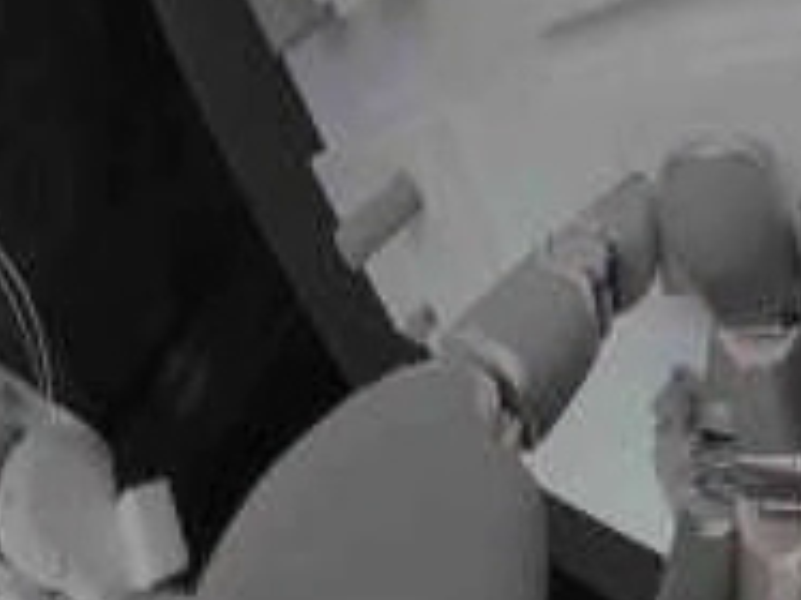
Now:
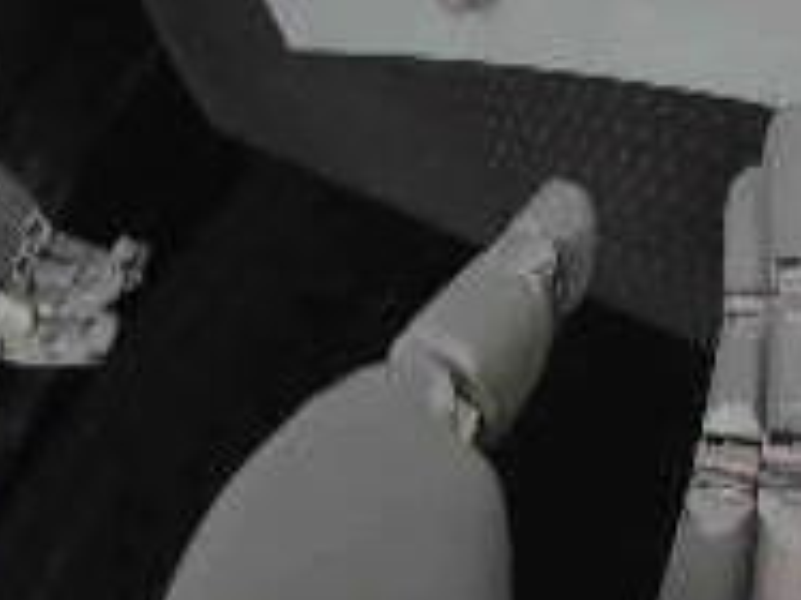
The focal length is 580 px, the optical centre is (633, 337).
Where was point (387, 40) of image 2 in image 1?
[613, 519]
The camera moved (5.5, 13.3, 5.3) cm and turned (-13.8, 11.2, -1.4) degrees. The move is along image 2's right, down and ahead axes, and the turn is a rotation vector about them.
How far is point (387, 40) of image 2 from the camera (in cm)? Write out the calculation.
Match in image 1: (613, 519)
Lens distortion: too large to triangulate
Depth by eye ≈ 28.4 cm
